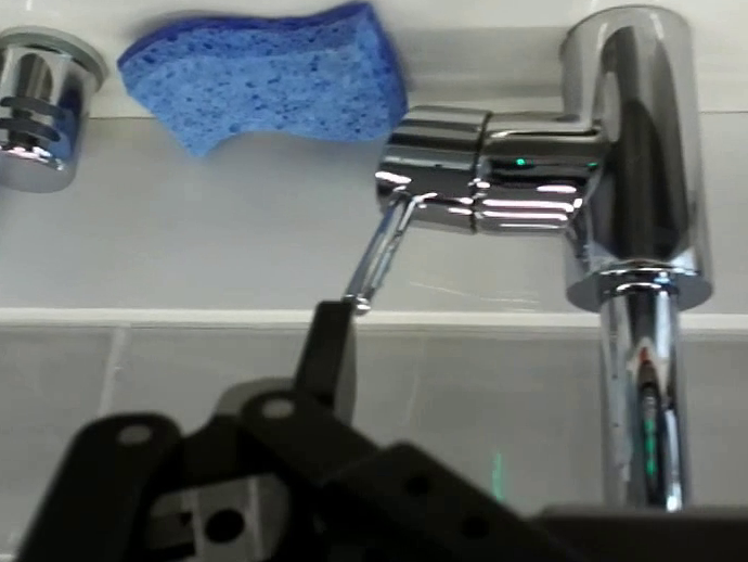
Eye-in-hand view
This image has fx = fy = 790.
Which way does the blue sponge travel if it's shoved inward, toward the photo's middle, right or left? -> right
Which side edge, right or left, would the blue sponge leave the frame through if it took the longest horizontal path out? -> right
